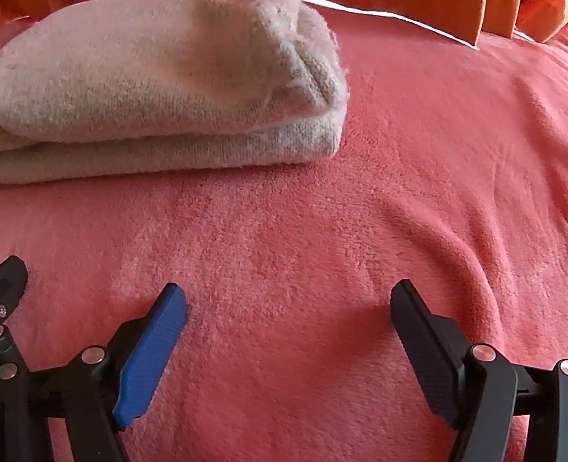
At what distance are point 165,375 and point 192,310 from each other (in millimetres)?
27

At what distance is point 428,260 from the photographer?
0.132 meters

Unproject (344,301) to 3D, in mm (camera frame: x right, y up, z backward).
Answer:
(23, -27, -122)

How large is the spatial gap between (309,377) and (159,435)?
5.8 cm

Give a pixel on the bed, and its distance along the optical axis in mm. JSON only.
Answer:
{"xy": [394, 200], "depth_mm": 149}

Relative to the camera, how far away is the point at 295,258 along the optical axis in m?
0.131

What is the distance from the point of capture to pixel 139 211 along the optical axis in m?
0.145

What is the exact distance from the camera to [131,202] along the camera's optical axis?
148 mm

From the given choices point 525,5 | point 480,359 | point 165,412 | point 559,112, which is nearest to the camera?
point 480,359

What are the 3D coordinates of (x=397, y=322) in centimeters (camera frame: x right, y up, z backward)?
(4.0, -3.3, -10.9)

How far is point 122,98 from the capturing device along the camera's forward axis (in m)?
0.120

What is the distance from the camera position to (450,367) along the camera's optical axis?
0.069m

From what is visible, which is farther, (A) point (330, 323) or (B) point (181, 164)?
(B) point (181, 164)

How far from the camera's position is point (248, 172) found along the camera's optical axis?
0.510ft

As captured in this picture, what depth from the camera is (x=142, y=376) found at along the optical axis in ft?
0.249

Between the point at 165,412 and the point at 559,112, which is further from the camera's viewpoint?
the point at 559,112

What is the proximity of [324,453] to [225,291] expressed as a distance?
7.0 cm

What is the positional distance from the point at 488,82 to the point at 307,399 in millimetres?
288
